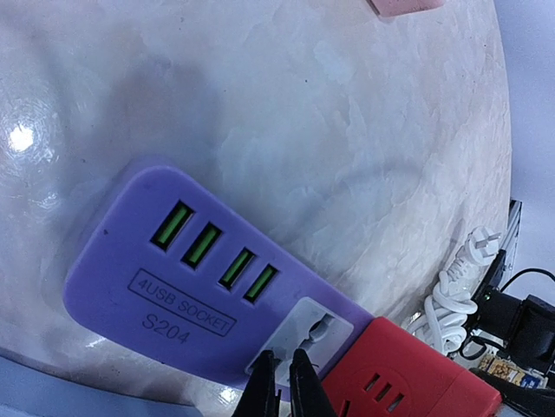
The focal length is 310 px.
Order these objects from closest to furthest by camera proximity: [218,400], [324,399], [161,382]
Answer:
[324,399]
[161,382]
[218,400]

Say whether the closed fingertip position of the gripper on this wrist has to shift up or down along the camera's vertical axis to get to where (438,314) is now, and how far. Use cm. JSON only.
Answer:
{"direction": "down", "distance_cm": 3.3}

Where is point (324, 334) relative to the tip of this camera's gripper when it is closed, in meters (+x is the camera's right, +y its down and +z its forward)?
(0.015, -0.005, 0.009)

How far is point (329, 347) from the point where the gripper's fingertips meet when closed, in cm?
2.1

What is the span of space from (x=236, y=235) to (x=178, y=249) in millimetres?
15

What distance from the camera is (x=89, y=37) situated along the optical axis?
2.87 inches

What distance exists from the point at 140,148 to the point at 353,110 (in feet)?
0.328

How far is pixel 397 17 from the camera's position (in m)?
0.148

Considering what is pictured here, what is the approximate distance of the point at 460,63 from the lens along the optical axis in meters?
0.204

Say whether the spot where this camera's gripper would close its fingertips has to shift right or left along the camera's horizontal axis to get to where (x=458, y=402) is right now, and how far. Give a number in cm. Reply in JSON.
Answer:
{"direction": "right", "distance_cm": 5.5}

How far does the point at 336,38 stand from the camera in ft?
0.415

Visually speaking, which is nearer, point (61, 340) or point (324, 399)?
point (324, 399)

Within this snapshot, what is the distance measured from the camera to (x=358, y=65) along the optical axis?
0.138 metres

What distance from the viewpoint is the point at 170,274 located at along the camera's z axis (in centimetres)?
7.2

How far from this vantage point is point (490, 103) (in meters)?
0.259

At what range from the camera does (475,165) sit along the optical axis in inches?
10.06

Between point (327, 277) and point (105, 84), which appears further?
point (327, 277)

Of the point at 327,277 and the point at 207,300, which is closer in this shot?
the point at 207,300

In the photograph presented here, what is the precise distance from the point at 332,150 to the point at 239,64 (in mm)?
60

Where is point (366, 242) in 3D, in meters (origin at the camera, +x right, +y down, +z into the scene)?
(0.051, 0.019, 0.172)

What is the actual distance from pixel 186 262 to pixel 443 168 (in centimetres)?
20.9

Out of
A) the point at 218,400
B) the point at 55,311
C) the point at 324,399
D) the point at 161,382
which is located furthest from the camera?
the point at 218,400

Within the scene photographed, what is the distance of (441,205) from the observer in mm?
223

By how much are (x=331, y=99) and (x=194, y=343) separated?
0.374 feet

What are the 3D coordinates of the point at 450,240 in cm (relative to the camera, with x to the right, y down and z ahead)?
(15.8, 2.9, 25.1)

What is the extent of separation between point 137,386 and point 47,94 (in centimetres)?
11.8

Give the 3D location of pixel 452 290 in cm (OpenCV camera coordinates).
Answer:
(15.4, 7.2, 23.5)
